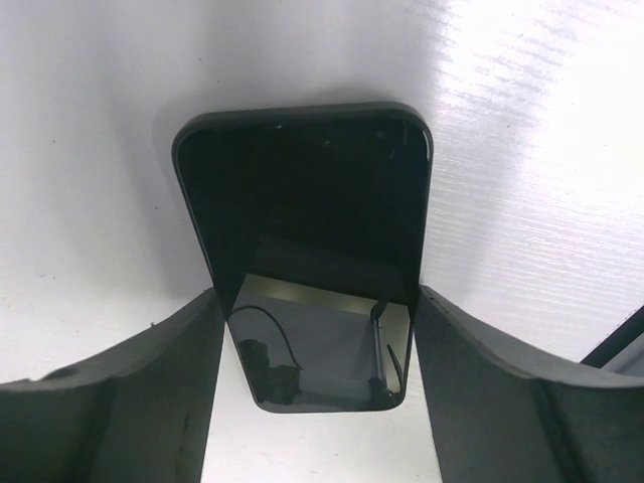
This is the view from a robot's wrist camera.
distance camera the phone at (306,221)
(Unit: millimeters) Around 121 mm
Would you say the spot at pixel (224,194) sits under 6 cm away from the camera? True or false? False
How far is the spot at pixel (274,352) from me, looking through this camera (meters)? Around 0.158 m
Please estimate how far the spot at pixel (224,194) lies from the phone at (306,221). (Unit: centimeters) Around 2.5 cm
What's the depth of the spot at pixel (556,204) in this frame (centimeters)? Around 12.3 cm
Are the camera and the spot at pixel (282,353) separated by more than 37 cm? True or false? False
